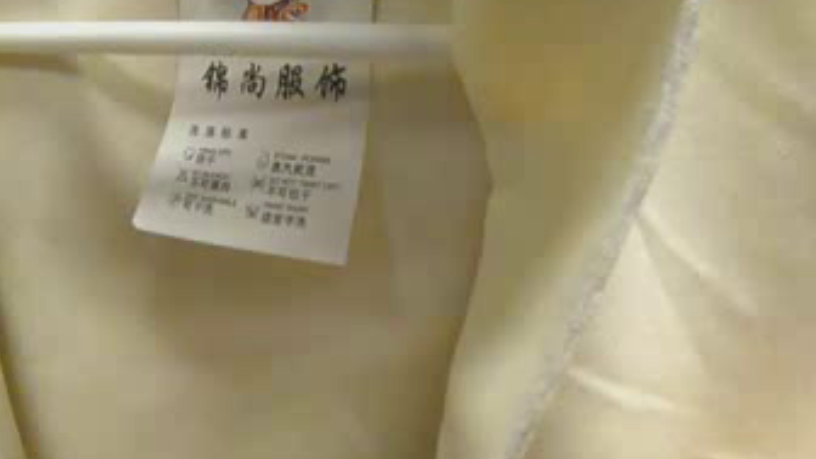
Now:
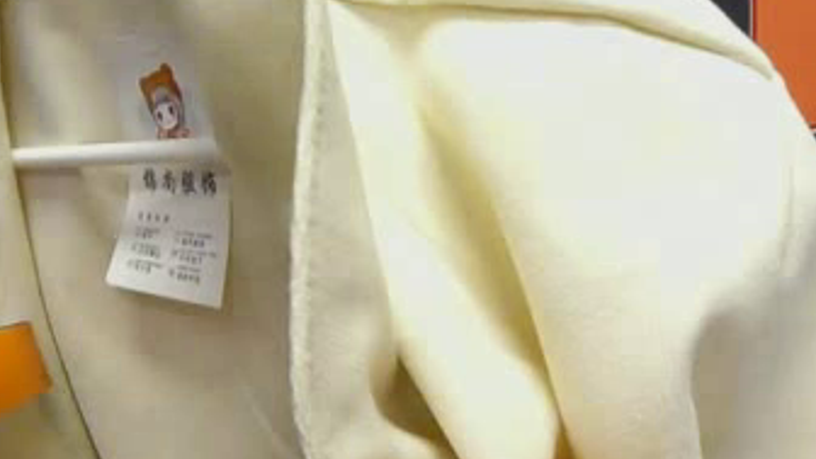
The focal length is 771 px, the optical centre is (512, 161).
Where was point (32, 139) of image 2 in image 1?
[13, 11]
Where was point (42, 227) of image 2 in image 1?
out of view
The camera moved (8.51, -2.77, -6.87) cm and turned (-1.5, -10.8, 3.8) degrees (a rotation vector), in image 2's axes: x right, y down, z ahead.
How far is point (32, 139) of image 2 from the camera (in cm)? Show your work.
Same point in image 1: (13, 11)
Lens distortion: too large to triangulate
Depth by eye ~ 23.9 cm
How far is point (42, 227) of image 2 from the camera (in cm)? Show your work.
Same point in image 1: out of view, so can't triangulate
Depth by eye ~ 23.8 cm
